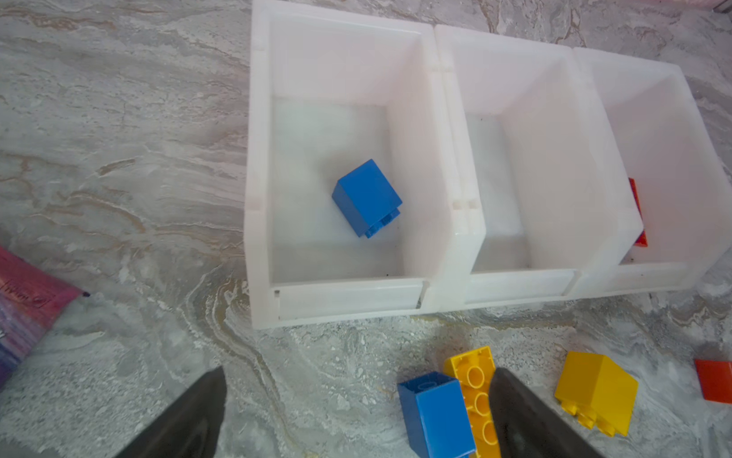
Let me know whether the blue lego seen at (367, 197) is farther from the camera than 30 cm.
No
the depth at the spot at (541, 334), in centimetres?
26.1 cm.
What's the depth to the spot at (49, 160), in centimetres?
The spot at (49, 160) sits about 19.4 cm away.
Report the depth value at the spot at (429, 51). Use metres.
Depth: 0.197 m.
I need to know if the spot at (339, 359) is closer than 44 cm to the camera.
Yes
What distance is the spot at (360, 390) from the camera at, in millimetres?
Looks like 212 mm.
